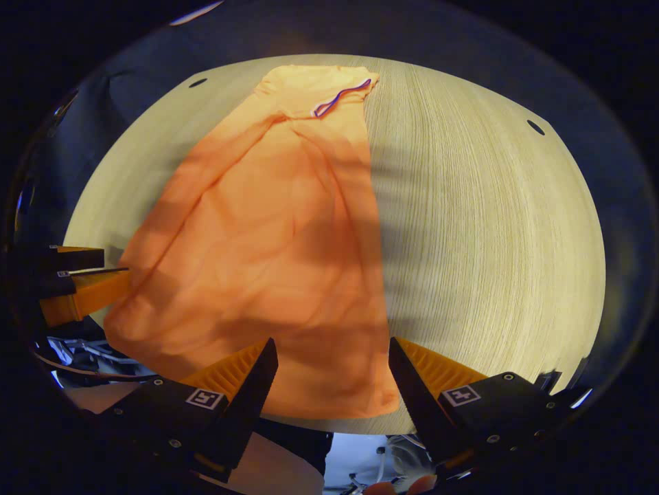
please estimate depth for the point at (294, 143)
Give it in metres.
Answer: About 0.230 m
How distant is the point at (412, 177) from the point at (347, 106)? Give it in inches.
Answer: About 6.1 in
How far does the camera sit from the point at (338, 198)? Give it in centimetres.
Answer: About 20.7 cm
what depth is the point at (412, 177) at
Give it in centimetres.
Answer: About 21.9 cm
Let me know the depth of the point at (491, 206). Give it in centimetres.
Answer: About 20.7 cm
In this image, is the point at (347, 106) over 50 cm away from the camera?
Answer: No
